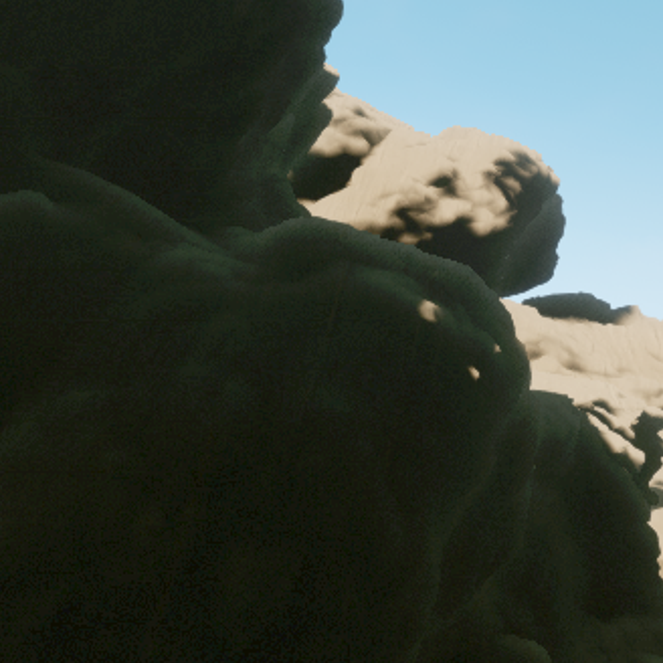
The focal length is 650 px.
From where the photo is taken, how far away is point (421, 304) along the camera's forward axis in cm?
1850

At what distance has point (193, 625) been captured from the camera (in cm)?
1403

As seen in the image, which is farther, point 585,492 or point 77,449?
point 585,492

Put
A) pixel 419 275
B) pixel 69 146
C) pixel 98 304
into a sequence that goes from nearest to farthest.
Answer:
pixel 98 304
pixel 419 275
pixel 69 146

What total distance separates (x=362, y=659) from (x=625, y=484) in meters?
24.3

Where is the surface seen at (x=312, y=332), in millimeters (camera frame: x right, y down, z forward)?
(-571, -73, 18718)

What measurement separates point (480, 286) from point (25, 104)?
18.4m

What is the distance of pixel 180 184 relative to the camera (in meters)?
29.0

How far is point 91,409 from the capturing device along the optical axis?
54.3 feet

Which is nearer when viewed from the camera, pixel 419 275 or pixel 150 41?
pixel 419 275

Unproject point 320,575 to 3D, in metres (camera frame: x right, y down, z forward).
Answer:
(-0.26, 5.26, 14.95)

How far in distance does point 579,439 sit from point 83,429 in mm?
27371

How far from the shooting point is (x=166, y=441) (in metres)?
15.7

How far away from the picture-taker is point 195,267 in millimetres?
20984

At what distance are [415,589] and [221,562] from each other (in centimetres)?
430

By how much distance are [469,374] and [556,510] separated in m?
15.5

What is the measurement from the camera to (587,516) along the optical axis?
112ft

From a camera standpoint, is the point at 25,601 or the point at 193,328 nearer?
the point at 25,601

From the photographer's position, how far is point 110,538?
1434cm

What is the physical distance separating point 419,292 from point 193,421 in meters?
8.47

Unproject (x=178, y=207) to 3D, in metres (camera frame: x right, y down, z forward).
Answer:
(-6.92, -5.73, 28.67)

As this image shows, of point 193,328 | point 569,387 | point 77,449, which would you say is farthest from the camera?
point 569,387

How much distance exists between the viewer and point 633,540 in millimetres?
35328
